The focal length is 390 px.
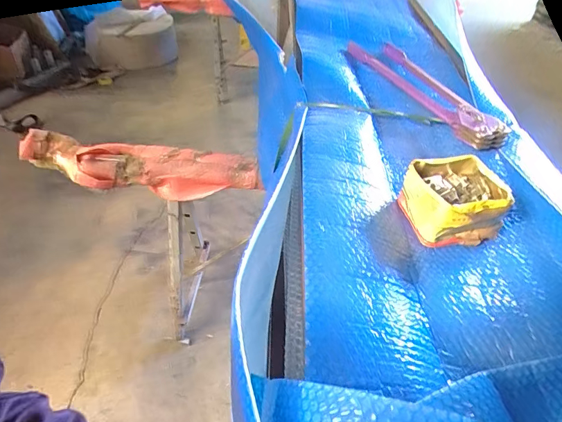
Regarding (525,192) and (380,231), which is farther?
(525,192)

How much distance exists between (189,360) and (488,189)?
107.1 cm

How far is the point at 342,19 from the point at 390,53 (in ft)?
0.616

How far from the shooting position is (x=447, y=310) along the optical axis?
18.85 inches

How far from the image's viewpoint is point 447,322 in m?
0.469

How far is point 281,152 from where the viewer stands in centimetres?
83.0

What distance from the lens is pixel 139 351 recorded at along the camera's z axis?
130.1 centimetres

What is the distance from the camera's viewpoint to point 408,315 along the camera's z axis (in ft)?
1.484

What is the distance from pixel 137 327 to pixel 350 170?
106.5cm

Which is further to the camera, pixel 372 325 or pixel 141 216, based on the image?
pixel 141 216

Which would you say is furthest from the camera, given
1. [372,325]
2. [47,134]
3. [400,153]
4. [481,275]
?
[47,134]

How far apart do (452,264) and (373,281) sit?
0.151 meters

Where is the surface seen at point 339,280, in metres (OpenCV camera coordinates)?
(0.068, 0.080, 0.455)

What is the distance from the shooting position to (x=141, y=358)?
4.230ft

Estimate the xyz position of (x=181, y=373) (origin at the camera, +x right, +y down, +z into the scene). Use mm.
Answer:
(-321, 524, 1268)

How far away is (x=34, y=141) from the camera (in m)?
1.086

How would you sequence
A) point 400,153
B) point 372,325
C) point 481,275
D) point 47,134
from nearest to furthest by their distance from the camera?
point 372,325
point 481,275
point 400,153
point 47,134

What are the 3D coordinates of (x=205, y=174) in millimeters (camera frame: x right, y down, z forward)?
(-203, -98, 1055)

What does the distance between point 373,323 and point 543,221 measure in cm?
35.9

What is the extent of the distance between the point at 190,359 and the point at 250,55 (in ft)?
4.702

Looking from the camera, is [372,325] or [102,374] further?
[102,374]

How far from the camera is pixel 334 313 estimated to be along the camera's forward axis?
1.404 feet

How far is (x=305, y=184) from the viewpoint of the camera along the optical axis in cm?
56.8
